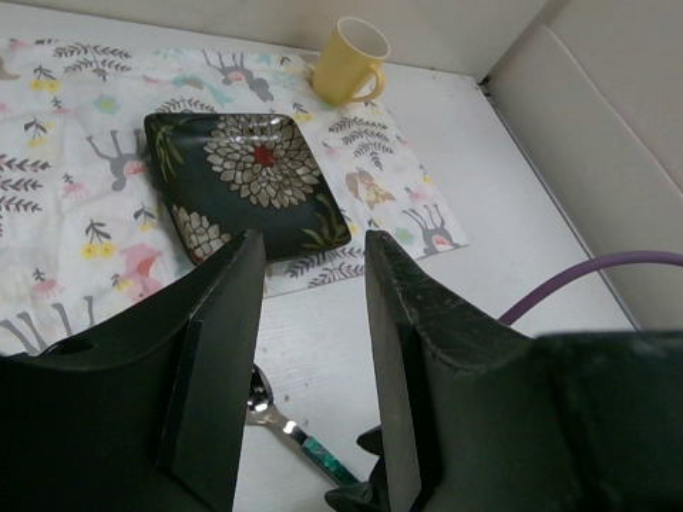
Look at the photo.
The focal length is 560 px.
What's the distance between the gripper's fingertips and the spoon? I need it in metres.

0.363

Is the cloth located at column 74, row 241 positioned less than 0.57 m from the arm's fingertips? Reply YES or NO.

YES

